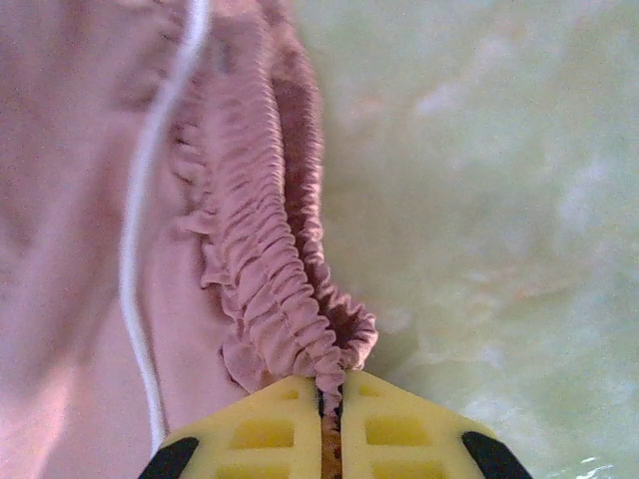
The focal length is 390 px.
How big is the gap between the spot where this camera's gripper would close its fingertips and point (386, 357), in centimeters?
5.3

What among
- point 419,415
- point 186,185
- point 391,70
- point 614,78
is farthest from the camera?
point 186,185

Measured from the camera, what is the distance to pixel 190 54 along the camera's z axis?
0.16 m

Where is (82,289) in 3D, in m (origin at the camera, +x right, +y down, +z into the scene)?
(-0.114, 0.024, 0.182)

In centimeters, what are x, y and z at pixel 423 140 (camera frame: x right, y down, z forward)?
(3.5, -3.4, 13.2)

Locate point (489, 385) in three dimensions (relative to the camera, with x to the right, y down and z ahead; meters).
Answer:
(0.055, 0.048, 0.127)

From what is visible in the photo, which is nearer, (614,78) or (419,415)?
(419,415)

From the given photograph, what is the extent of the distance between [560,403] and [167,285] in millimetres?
148

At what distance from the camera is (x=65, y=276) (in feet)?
0.60

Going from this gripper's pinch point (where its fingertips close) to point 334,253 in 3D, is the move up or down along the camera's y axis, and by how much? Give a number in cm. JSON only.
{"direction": "up", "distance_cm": 3.1}

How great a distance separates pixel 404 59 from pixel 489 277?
7.9cm

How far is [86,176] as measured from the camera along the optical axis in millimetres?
179

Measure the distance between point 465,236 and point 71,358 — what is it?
0.622 ft

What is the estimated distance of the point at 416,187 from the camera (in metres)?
0.13

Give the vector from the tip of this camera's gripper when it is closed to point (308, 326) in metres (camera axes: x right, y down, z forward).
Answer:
(-0.005, -0.014, 0.007)

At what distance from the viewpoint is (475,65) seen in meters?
0.12

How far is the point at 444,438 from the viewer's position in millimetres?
61

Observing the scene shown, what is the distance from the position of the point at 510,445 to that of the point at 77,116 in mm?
226

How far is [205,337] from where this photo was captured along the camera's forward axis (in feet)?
0.49

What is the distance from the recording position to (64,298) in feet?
0.60

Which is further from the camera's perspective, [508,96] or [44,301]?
[44,301]

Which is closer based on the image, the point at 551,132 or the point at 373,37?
the point at 551,132

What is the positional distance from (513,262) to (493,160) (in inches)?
1.31

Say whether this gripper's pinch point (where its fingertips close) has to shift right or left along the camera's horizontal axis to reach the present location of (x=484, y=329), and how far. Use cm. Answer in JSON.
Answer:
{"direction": "right", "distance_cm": 5.2}

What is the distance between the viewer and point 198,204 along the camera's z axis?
155 mm

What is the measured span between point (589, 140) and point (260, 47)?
113mm

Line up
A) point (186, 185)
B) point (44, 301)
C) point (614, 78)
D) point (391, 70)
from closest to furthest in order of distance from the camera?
point (614, 78) < point (391, 70) < point (186, 185) < point (44, 301)
